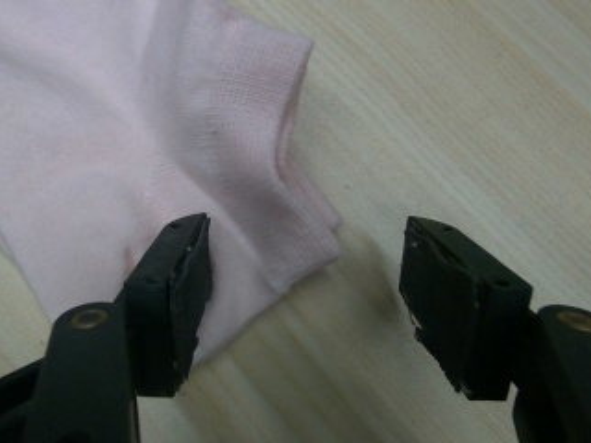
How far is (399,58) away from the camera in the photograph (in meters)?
0.129

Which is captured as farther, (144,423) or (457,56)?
(457,56)

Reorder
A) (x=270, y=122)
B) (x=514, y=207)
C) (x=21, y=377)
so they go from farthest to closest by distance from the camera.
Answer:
1. (x=514, y=207)
2. (x=270, y=122)
3. (x=21, y=377)

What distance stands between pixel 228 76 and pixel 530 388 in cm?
8.9

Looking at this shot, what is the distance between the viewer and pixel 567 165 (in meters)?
0.128

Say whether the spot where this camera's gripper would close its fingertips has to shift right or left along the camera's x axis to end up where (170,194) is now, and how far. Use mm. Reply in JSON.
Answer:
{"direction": "left", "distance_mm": 36}

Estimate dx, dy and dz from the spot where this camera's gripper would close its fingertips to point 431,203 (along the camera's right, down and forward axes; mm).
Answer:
(38, -12, 9)

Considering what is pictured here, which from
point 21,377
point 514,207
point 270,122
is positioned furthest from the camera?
point 514,207

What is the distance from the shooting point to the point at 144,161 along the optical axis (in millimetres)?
113

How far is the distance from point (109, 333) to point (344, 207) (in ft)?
0.249

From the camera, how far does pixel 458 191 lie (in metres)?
0.123

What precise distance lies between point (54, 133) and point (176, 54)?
44mm

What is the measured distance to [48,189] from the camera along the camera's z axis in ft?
0.361

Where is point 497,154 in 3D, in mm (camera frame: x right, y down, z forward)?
(62, -21, 126)

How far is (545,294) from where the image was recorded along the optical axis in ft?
0.394

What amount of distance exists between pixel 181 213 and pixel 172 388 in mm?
46

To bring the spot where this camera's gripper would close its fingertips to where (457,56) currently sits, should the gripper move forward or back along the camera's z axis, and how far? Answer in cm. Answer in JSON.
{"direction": "forward", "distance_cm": 1.8}

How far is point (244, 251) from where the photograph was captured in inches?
3.82

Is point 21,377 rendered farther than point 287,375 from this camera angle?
No

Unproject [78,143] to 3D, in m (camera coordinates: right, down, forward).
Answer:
(-0.063, -0.023, 0.113)

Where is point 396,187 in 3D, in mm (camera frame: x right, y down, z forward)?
(30, -10, 121)

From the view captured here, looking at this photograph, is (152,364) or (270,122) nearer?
(152,364)

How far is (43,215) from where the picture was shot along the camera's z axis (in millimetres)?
109

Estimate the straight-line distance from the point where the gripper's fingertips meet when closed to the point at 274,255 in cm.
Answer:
1.2

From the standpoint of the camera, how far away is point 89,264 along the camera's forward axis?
0.108 m

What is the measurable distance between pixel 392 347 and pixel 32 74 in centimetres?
13.1

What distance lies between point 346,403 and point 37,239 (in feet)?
0.315
